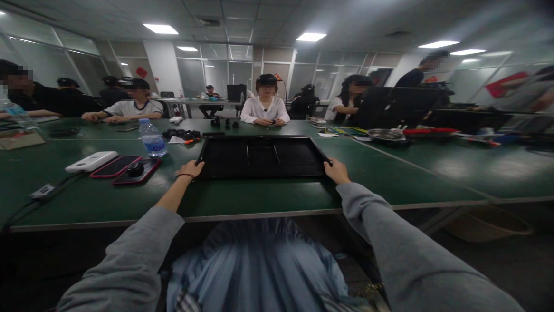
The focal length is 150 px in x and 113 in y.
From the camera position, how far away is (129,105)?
136.9 cm

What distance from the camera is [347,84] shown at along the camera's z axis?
65.61 inches

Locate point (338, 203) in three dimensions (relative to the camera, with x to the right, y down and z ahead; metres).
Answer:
(0.160, 0.167, 0.437)

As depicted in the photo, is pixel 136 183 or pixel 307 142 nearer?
pixel 136 183

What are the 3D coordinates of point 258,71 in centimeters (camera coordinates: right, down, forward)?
(-70.6, -414.5, 524.1)

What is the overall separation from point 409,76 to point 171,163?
3.501 m

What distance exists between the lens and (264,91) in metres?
1.255

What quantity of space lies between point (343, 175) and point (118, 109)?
7.501 feet

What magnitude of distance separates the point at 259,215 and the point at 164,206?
199mm

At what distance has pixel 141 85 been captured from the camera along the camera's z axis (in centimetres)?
131.7

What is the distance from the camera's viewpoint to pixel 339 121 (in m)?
1.933

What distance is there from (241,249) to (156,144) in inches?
23.33

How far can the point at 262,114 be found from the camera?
1525mm

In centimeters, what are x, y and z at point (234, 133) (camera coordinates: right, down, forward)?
(-33.6, -23.6, 110.3)

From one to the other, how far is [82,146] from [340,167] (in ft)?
4.873

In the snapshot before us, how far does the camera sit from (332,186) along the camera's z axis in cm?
49.8

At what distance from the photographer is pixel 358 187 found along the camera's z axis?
0.417m

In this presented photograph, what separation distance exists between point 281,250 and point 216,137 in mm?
575

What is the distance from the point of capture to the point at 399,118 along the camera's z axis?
4.457ft
